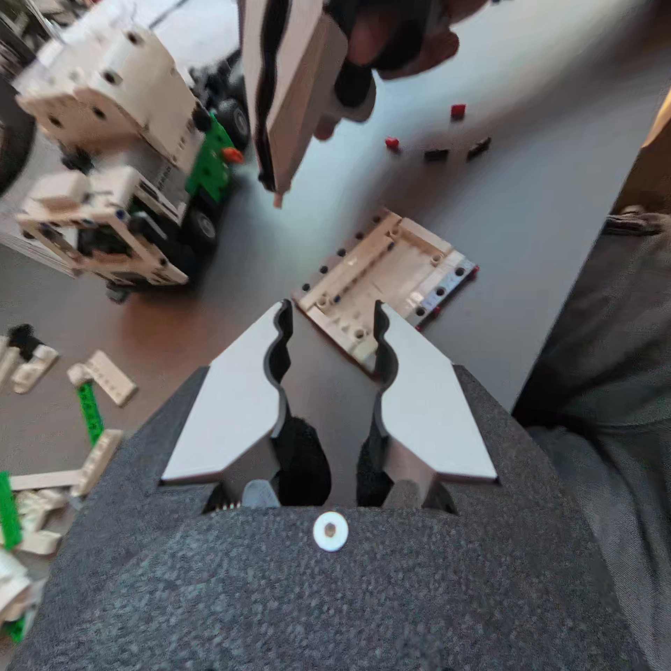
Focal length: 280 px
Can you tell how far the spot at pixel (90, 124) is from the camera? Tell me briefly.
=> The range from the camera to the spot at pixel (90, 124) is 0.156 m.
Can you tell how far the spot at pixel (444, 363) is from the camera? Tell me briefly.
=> The range from the camera to the spot at pixel (444, 363) is 0.095 m.
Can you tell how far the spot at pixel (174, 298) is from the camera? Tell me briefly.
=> The range from the camera to the spot at pixel (174, 298) is 0.210 m.
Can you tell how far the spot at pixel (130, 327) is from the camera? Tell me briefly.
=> The range from the camera to the spot at pixel (130, 327) is 0.210 m.
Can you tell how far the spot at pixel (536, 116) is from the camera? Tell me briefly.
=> The range from the camera to the spot at pixel (536, 116) is 0.189 m.
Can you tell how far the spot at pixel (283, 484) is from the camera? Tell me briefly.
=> The range from the camera to the spot at pixel (283, 484) is 0.148 m.
